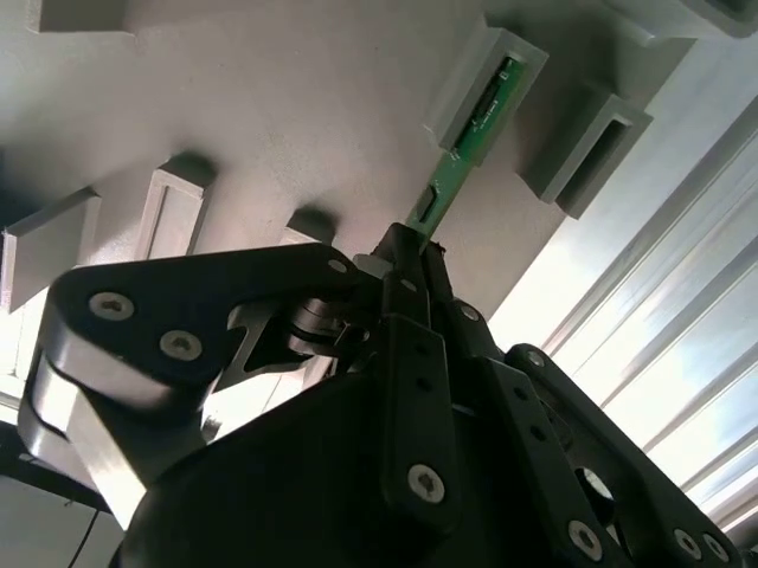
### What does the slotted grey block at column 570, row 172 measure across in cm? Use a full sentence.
The slotted grey block at column 570, row 172 measures 2.2 cm across.

